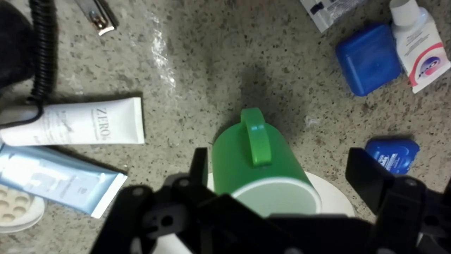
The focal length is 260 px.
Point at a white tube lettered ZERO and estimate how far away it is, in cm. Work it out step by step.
Pixel: (88, 124)
Edge pixels: (71, 103), (72, 144)
Apparent size = √((72 − 71)² + (144 − 103)²) = 41 px
Physical size ≈ 3.2 cm
Depth = focal length × physical size ÷ apparent size = 260 × 3.2 ÷ 41 = 20.3 cm
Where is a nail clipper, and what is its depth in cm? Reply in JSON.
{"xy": [97, 17], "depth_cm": 17.0}
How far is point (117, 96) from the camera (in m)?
0.211
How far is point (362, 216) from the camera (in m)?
0.337
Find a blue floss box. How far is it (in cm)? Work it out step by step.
Pixel: (393, 153)
Edge pixels: (369, 139), (412, 162)
Apparent size = √((412 − 369)² + (162 − 139)²) = 49 px
Physical size ≈ 4.9 cm
Depth = focal length × physical size ÷ apparent size = 260 × 4.9 ÷ 49 = 26.0 cm
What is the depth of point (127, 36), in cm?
18.8
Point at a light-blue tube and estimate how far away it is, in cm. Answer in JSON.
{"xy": [60, 180], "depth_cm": 22.4}
